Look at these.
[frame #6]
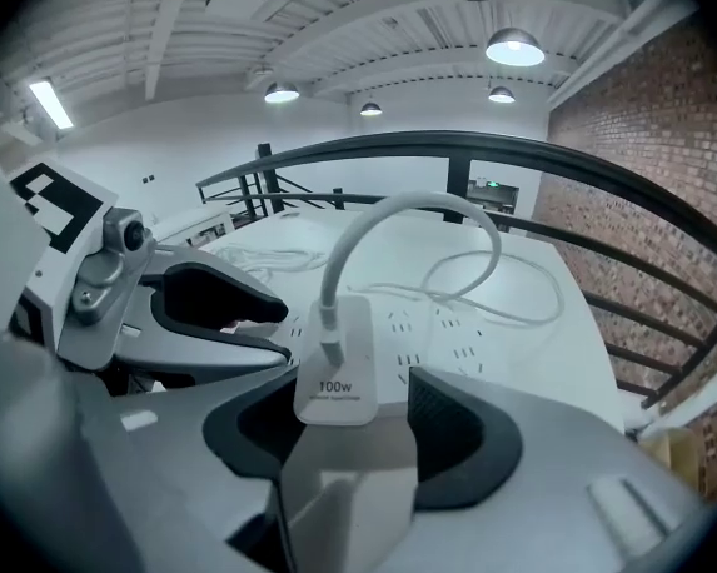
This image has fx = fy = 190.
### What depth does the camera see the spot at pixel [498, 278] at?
0.22 meters

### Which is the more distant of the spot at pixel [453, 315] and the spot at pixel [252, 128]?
The spot at pixel [252, 128]

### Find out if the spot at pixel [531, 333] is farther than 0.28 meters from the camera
No

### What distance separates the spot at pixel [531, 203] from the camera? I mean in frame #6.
3.35 meters

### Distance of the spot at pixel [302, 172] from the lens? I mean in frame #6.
3.83 meters

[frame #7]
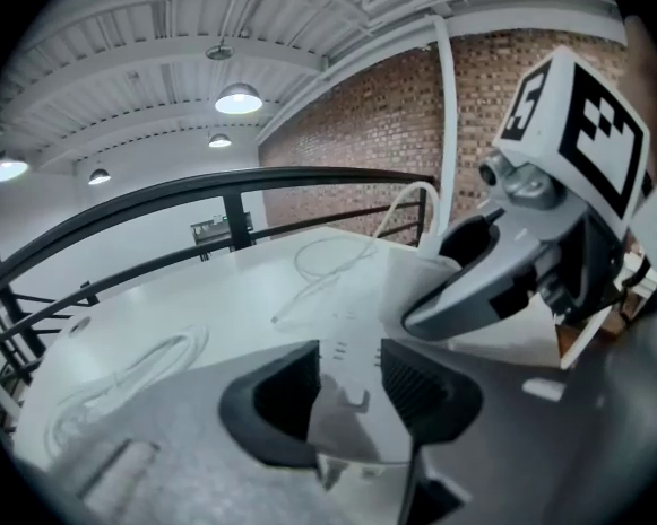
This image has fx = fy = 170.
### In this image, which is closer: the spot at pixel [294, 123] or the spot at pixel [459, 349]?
The spot at pixel [459, 349]

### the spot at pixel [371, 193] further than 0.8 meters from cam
Yes

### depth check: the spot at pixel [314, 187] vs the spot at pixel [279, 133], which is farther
The spot at pixel [279, 133]

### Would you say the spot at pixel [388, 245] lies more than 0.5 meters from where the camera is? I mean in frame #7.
No

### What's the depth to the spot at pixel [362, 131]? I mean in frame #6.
4.44 meters

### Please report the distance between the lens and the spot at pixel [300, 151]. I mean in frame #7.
2.84 meters

